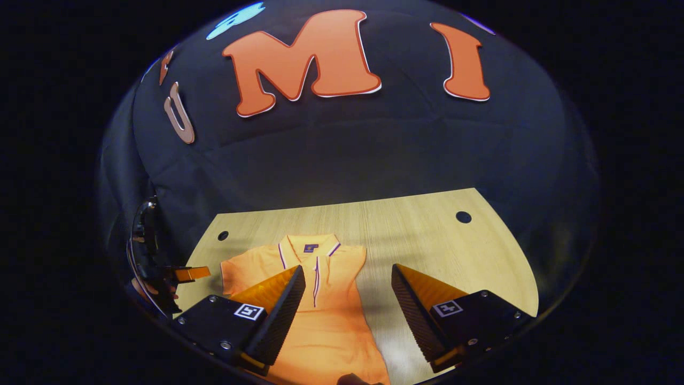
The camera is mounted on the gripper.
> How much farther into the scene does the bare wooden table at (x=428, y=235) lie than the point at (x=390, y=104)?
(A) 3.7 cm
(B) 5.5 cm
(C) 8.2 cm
C
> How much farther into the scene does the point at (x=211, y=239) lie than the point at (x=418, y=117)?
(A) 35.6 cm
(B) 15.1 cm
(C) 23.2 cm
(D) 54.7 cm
B
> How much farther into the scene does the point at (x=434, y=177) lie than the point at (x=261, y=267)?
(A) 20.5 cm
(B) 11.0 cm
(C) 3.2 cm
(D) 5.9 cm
B
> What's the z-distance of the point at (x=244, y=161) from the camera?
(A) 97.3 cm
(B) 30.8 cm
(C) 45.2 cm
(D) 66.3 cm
C
